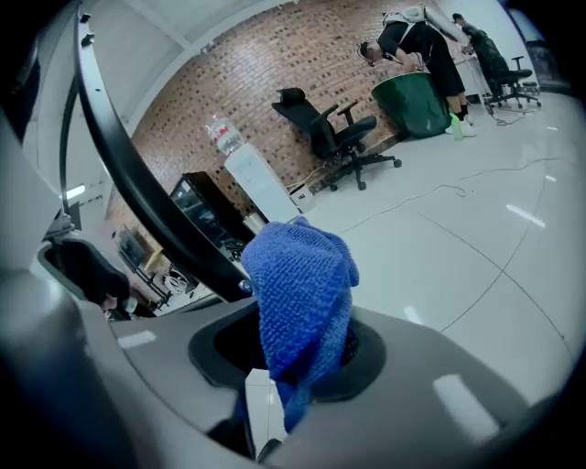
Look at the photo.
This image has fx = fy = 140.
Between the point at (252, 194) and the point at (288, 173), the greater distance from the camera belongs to the point at (288, 173).
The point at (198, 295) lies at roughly 1.5 m from the camera.
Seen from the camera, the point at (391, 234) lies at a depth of 0.5 m.
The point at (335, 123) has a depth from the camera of 1.2 m.
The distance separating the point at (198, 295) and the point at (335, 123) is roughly 2.5 m.
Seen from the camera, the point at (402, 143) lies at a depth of 1.1 m.
